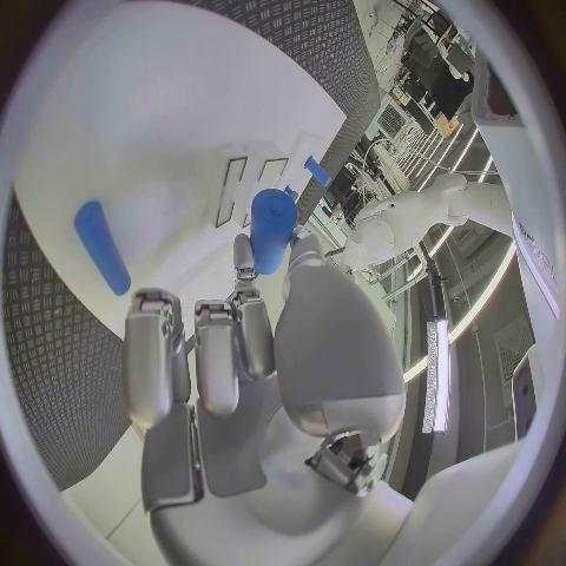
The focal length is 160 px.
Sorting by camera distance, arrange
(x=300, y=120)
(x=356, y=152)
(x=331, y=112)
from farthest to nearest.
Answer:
(x=356, y=152) > (x=331, y=112) > (x=300, y=120)

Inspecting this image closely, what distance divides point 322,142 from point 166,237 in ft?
0.833

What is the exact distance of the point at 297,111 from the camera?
120 mm

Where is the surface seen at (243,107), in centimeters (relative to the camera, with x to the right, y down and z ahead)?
(-2.3, -9.3, 7.9)

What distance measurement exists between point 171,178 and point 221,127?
4.0 cm

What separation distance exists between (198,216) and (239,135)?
0.061 metres

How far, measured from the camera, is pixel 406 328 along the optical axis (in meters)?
2.077

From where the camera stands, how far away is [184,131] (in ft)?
0.201

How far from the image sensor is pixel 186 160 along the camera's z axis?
2.96 inches

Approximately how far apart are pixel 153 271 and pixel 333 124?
293mm

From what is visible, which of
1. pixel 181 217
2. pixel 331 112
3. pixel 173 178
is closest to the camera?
pixel 173 178

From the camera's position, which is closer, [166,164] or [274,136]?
[166,164]

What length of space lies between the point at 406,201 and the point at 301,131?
0.346m

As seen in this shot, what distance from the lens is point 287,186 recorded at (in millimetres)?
227

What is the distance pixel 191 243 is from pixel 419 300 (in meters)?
3.239

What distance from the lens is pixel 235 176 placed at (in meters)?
0.105

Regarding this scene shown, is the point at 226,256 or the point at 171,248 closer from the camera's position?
the point at 171,248

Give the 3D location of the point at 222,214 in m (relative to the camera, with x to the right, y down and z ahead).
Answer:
(-0.047, -0.047, 0.125)

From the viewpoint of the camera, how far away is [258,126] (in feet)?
0.332

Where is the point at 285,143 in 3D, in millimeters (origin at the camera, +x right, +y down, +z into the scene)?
(9, -120, 145)

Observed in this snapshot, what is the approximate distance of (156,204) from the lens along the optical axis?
0.248 feet

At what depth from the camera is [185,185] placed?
0.087 metres

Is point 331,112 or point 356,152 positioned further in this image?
point 356,152
